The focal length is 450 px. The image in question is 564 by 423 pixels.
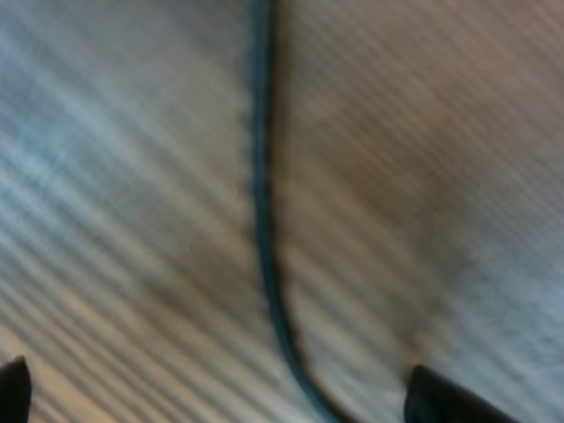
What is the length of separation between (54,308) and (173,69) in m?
0.07

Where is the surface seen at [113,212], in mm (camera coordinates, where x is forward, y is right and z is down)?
(100, -39, 0)

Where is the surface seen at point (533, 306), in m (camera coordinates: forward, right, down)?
(0.095, 0.049, 0.019)

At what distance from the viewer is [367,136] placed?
0.09 m

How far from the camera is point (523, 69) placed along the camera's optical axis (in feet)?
0.27

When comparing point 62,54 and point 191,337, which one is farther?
point 191,337

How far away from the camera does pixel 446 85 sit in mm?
83

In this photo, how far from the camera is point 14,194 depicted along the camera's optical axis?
10.2 centimetres

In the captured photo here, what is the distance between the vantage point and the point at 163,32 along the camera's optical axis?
8.5cm

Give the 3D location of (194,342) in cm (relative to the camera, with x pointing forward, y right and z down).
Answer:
(11.0, -2.2, 3.3)

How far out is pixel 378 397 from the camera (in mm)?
108

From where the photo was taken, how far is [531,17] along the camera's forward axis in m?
0.08

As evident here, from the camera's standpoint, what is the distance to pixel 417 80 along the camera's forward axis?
83 mm

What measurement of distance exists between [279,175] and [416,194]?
0.088ft

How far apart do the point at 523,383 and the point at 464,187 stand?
47 mm

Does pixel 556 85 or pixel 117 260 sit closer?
pixel 556 85

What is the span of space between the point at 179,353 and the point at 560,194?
0.293ft

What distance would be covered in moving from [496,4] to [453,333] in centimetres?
6.3

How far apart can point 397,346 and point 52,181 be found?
8.8 cm

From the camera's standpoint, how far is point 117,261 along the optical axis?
4.11 inches
